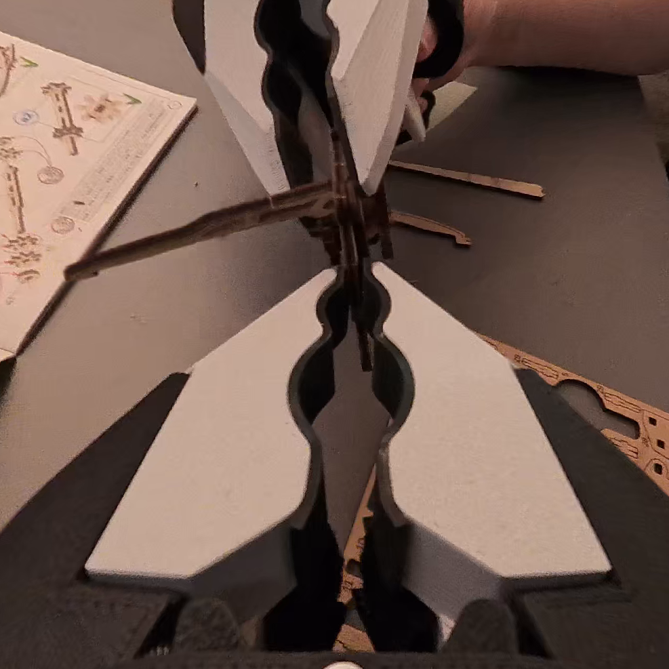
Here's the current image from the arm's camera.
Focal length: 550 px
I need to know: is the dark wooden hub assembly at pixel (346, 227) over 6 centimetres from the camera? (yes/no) Yes.
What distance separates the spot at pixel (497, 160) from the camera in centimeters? 29.6 centimetres.
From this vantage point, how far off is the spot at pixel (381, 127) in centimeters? 12.9 centimetres.
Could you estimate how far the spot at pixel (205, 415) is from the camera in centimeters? 8.9 centimetres.
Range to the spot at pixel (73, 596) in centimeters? 6.5 centimetres.
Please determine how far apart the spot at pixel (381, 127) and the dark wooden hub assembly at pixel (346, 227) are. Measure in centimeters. 2.6 centimetres.
